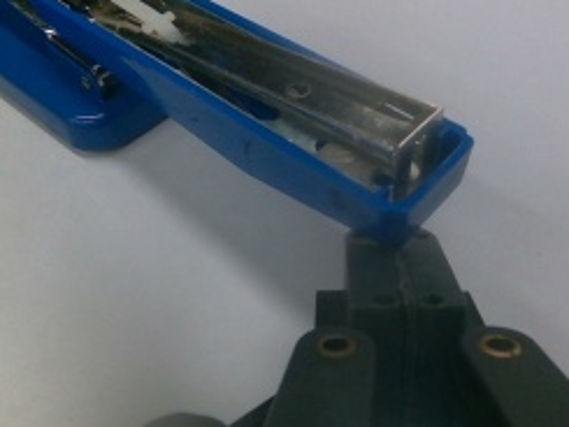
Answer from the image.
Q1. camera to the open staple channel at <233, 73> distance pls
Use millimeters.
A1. 110 millimeters

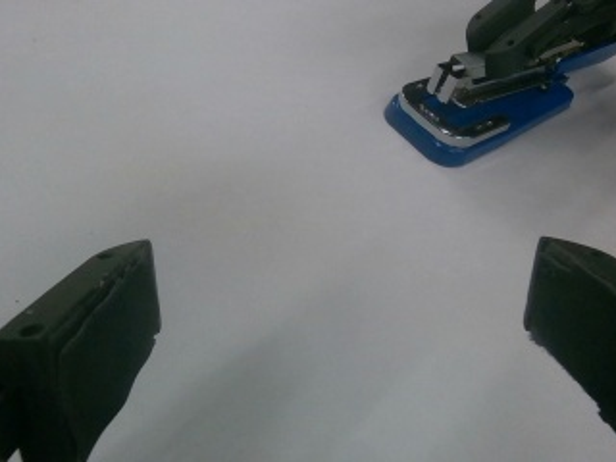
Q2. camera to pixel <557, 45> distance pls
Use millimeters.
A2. 262 millimeters

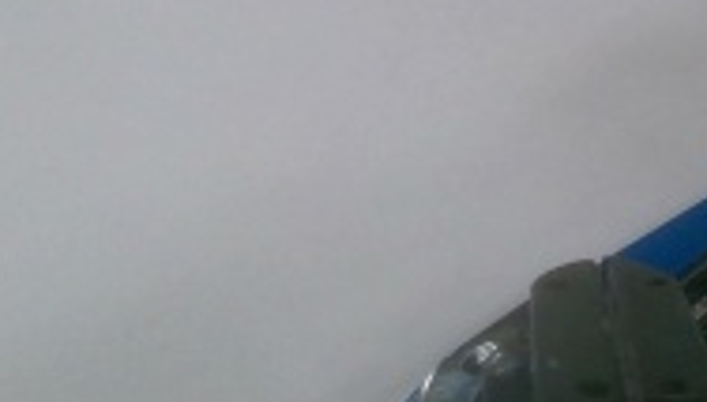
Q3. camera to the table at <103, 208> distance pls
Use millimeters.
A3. 180 millimeters

